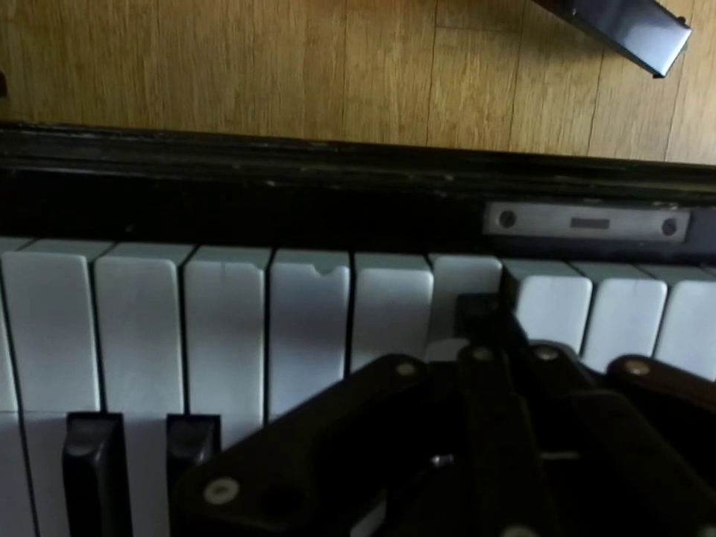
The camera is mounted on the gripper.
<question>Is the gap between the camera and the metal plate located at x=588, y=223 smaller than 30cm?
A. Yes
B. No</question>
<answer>A.</answer>
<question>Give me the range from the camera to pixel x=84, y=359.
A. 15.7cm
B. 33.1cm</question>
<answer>A.</answer>
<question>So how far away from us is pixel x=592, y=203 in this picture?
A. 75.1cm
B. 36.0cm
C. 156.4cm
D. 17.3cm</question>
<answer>D.</answer>
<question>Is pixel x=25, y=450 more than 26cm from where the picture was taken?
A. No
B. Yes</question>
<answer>A.</answer>
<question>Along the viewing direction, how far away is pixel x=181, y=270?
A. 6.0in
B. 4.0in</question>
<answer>A.</answer>
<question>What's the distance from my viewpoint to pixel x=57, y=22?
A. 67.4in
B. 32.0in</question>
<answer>B.</answer>
